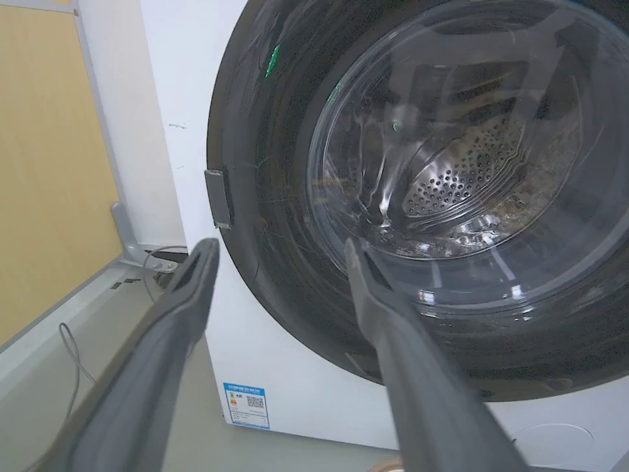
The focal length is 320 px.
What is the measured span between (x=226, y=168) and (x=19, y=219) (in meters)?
0.699

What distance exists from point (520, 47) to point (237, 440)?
678 millimetres

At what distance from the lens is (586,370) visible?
0.337m

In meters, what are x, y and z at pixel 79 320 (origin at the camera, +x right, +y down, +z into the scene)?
(-0.656, 0.239, 0.840)

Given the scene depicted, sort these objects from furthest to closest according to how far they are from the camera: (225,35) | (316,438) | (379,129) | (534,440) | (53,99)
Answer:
(53,99) > (316,438) > (534,440) > (379,129) > (225,35)

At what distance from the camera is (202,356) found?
2.356 feet

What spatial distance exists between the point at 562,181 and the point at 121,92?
0.986 meters

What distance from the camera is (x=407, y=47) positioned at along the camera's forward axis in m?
0.287

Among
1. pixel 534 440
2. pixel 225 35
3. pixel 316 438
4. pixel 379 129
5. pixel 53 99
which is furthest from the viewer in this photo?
pixel 53 99

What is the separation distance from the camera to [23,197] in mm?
669

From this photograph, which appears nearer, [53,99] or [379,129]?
[379,129]

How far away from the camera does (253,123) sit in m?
0.285

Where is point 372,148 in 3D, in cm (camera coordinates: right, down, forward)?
(6.2, -9.5, 35.1)

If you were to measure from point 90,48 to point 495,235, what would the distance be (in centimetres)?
102.4

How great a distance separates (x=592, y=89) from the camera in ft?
0.955

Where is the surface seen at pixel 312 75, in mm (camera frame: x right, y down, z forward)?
(-2, -146, 287)

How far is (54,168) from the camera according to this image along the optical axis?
73.0cm

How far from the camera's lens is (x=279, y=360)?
0.454 metres

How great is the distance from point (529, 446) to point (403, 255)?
350mm

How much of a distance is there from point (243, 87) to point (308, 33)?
0.227ft

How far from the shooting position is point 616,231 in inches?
12.94

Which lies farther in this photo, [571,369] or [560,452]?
[560,452]

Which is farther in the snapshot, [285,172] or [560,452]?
[560,452]
